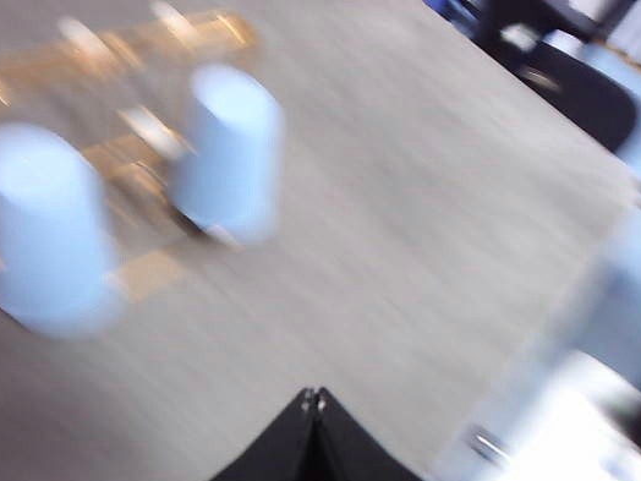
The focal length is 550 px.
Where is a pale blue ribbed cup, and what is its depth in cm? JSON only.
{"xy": [224, 184], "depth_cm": 45.3}
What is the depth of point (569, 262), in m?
0.67
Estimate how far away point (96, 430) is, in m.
0.40
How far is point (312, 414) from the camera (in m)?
0.11
